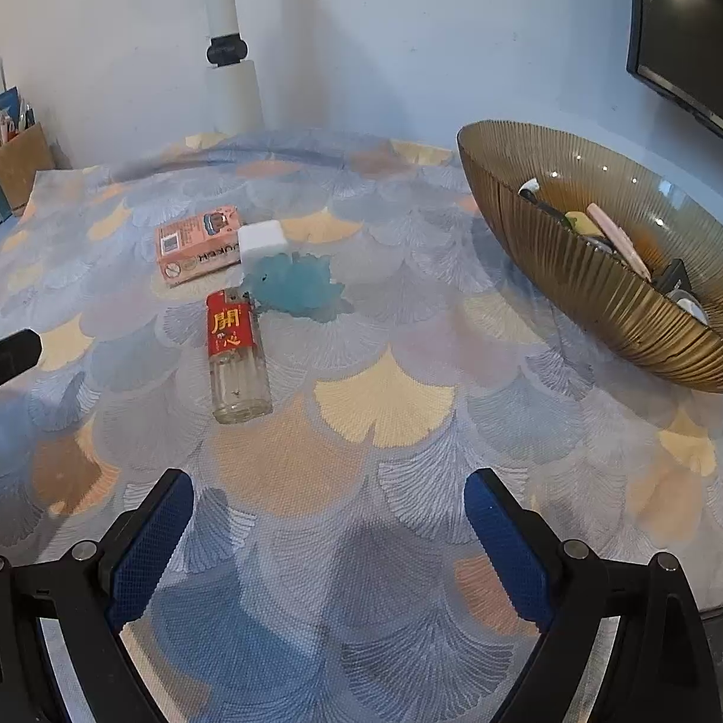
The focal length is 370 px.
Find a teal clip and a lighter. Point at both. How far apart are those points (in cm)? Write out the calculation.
Teal clip: at (298, 290), depth ≈ 17.7 cm
Lighter: at (236, 361), depth ≈ 15.8 cm
Gap in the image plane ≈ 4.4 cm
Depth gap = 17.7 − 15.8 = 1.9 cm
Total distance = √(gap in the image plane² + depth gap²) = √(4.4² + 1.9²) = 4.8 cm
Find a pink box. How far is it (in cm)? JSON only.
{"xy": [198, 243], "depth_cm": 19.8}
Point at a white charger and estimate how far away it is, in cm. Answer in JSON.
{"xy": [263, 239], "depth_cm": 18.3}
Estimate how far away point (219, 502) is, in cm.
12.4
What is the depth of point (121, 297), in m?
0.20
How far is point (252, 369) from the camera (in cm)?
15.9
